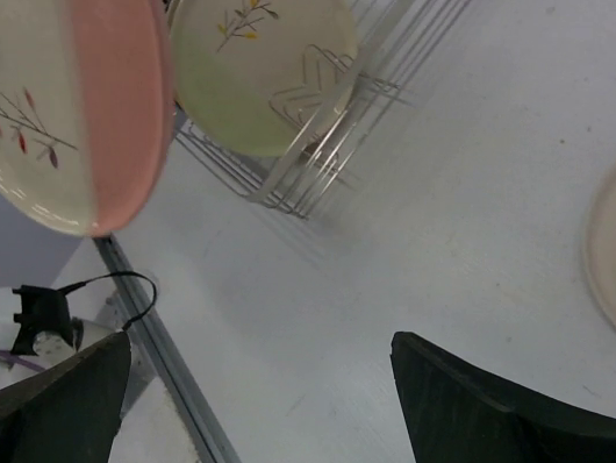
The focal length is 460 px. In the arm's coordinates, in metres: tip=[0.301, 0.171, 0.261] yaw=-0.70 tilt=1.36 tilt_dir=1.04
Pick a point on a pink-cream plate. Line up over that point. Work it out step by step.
Pink-cream plate: at (62, 113)
Spot straight below the gripper: (491, 426)
Offset right in the picture ≈ -0.101 m
Offset up in the picture ≈ 0.137 m
Picture right, in the arm's axes = (cos(yaw), sin(yaw)) = (cos(-0.70), sin(-0.70)) = (0.765, -0.644)
Picture up, in the arm's axes = (-sin(yaw), cos(yaw)) = (0.644, 0.765)
Move = offset right × picture right + offset up × picture up = -0.101 × (0.765, -0.644) + 0.137 × (0.644, 0.765) = (0.011, 0.170) m
New position = tip + move = (0.301, 0.171) + (0.011, 0.170) = (0.312, 0.341) m
Length of the move = √(0.011² + 0.170²) = 0.170 m
Lined up to begin with (within 0.02 m)? 0.170 ≥ 0.02, so no
